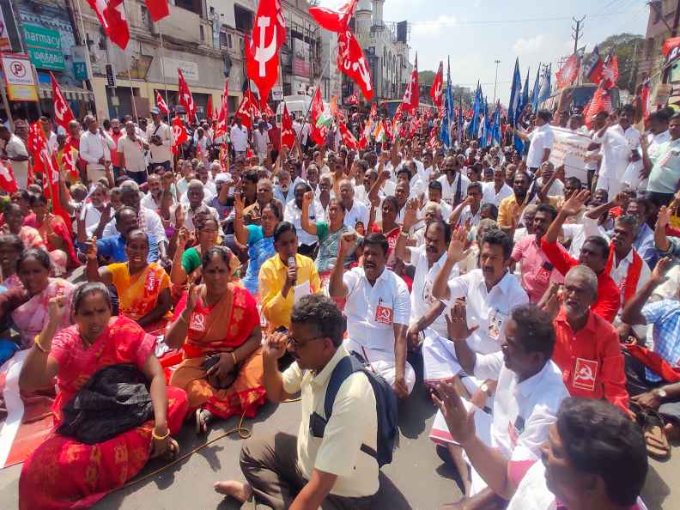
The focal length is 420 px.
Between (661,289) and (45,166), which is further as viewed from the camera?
(45,166)

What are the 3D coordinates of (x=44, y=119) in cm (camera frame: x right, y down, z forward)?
(-579, -265, 817)

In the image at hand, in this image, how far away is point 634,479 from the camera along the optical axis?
118cm

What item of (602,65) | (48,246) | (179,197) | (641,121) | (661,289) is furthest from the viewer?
(602,65)

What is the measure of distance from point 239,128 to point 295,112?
809 cm

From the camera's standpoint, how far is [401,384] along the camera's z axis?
2.99 metres

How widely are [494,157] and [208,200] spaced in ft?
26.1

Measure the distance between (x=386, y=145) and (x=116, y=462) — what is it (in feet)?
44.9

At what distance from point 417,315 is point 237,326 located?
1.60 meters

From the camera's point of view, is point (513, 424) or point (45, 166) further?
point (45, 166)

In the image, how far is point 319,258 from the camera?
208 inches

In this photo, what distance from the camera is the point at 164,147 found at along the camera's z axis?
9.44 m

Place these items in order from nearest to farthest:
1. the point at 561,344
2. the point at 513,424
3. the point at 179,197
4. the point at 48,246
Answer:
the point at 513,424
the point at 561,344
the point at 48,246
the point at 179,197

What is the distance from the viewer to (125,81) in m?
19.2

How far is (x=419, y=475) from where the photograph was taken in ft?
8.61

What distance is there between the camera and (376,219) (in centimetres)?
649

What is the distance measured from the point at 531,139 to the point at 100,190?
7528 millimetres

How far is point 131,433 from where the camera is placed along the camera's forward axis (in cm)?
249

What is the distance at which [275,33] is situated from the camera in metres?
6.37

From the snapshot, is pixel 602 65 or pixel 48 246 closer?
pixel 48 246

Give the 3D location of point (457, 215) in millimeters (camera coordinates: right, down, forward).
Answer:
(1591, -542, 5634)

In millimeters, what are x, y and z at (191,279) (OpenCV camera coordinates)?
(-1286, 212, 3621)

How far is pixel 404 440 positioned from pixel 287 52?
3636 centimetres
